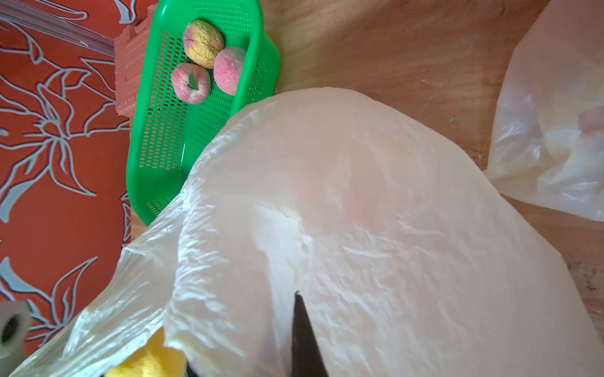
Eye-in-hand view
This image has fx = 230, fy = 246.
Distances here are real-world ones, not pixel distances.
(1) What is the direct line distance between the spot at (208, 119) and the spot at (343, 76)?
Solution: 0.282 meters
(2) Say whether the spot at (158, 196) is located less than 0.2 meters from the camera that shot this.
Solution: no
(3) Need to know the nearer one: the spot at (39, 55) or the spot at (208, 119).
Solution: the spot at (208, 119)
